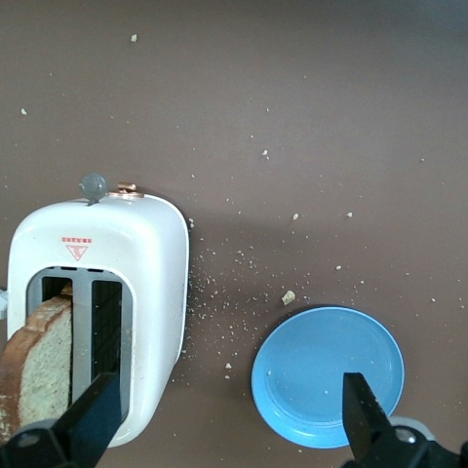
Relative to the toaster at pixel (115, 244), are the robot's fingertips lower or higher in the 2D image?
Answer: lower
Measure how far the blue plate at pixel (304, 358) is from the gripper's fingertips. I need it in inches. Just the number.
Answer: 14.0
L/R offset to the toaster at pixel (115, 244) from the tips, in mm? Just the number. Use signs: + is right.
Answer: -106
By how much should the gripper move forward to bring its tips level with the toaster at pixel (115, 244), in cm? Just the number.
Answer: 14.9
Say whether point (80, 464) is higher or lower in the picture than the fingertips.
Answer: lower
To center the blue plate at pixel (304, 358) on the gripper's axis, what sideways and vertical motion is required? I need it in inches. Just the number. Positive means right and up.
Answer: (2.9, -4.9)
